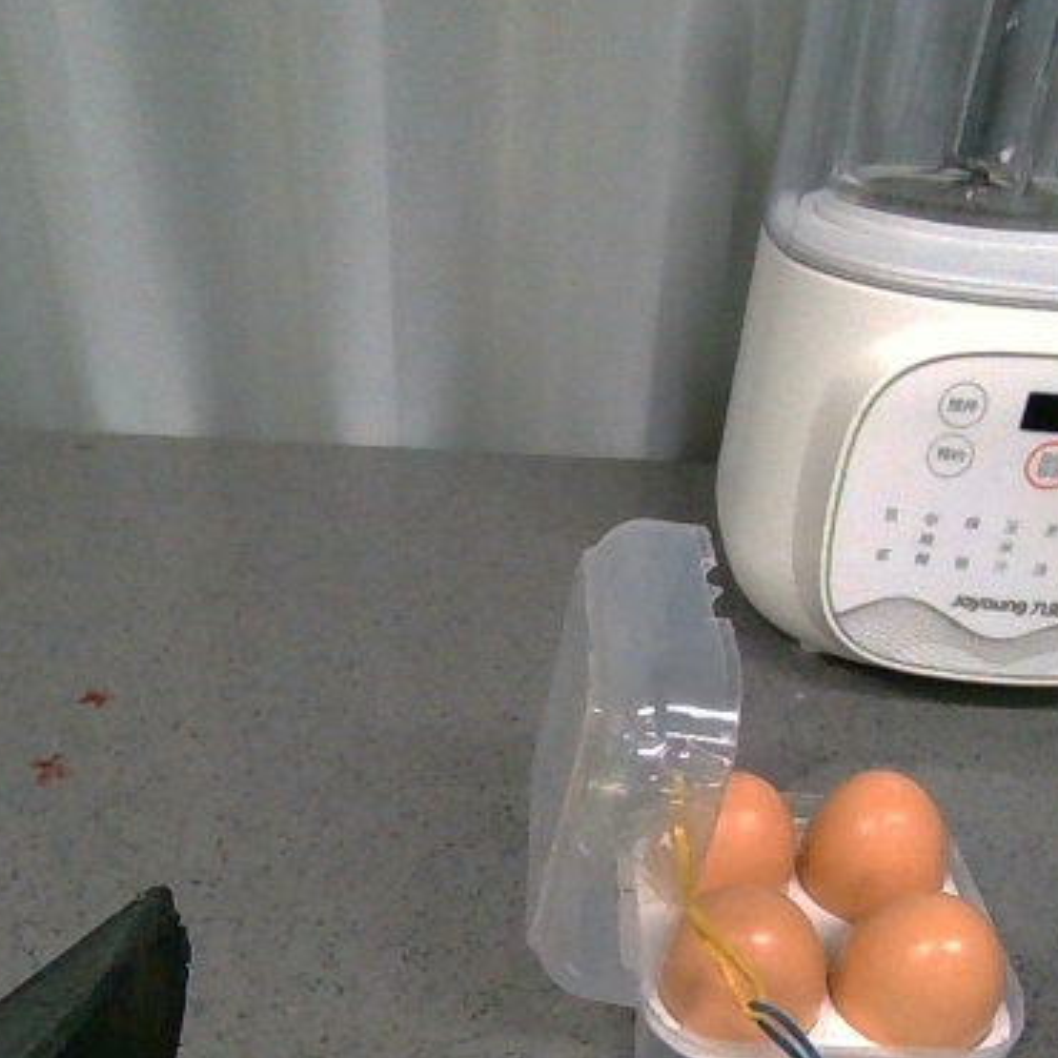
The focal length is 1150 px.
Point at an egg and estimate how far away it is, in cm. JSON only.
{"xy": [922, 967], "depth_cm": 27.1}
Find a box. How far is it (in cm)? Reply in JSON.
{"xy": [641, 716], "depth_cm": 22.3}
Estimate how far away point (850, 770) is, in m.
0.438
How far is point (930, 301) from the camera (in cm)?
39.7
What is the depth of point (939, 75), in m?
0.473
